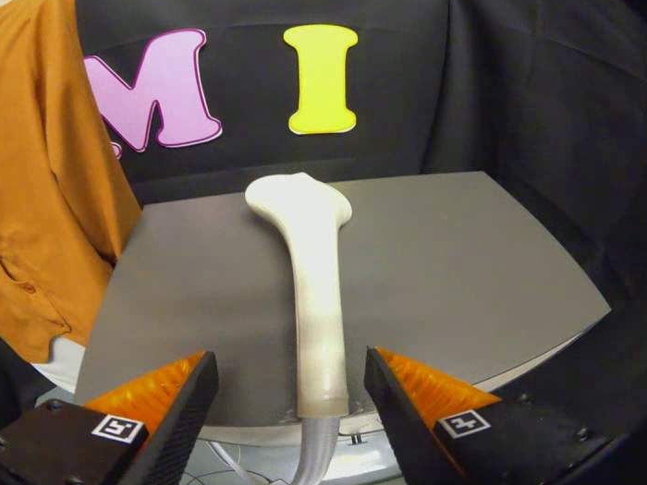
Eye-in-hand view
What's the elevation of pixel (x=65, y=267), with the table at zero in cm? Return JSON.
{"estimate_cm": 2.3}
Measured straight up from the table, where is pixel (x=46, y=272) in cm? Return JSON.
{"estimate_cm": 1.9}
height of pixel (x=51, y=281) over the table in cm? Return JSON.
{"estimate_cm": 0.0}
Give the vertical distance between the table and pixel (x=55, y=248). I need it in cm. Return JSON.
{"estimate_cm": 5.2}
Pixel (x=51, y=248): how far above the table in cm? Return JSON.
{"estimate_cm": 5.3}
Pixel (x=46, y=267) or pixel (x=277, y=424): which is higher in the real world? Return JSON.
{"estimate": "pixel (x=46, y=267)"}
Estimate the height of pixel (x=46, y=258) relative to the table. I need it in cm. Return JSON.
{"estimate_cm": 4.1}
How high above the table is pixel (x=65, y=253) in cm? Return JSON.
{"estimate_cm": 4.3}
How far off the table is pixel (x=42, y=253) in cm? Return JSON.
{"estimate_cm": 4.8}
